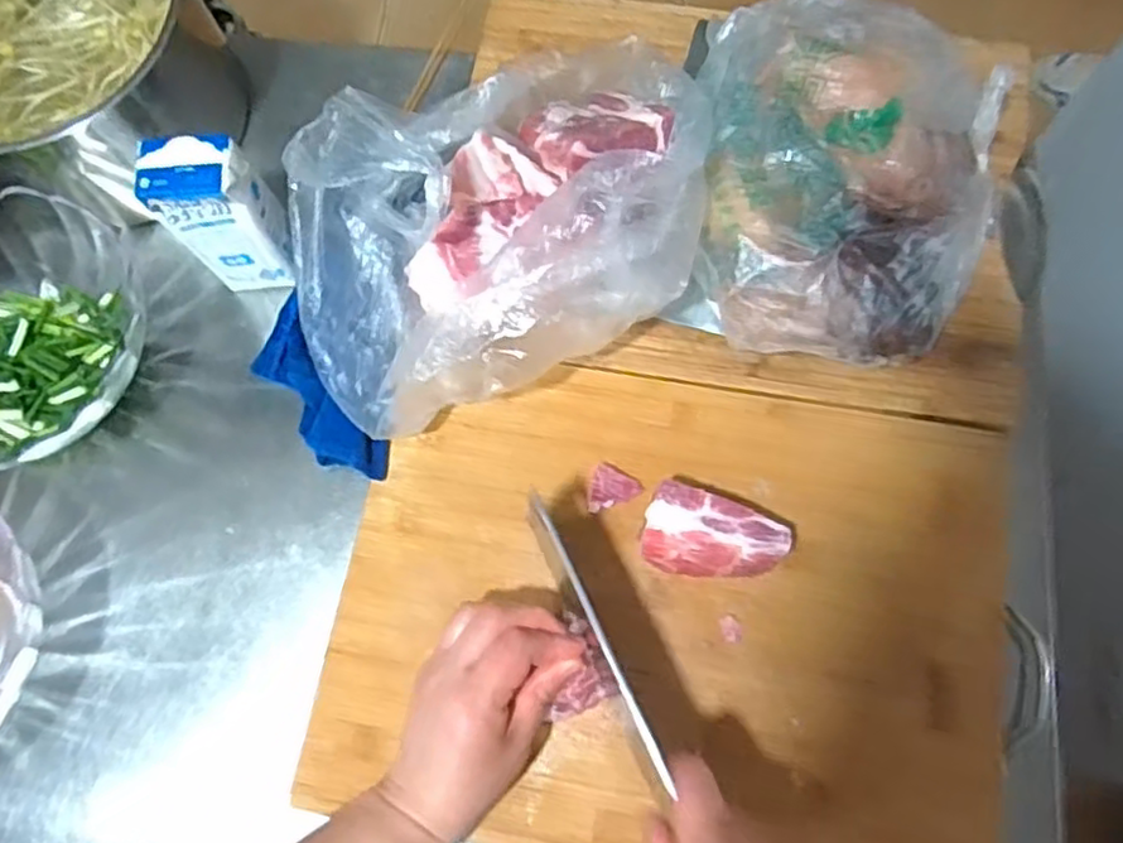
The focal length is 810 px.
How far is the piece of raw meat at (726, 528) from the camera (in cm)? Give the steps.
Endpoints: (648, 506), (786, 556)
Actual span ≈ 8.7 cm
Apparent span = √((786 - 648)² + (556 - 506)²) = 147 px
Depth = focal length × actual span / apparent span = 810 × 8.7 / 147 = 47.9 cm
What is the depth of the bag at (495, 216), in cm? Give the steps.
Endpoints: (295, 271), (706, 200)
Actual span ≈ 26.0 cm
Apparent span = √((706 - 295)² + (271 - 200)²) = 417 px
Depth = focal length × actual span / apparent span = 810 × 26.0 / 417 = 50.5 cm
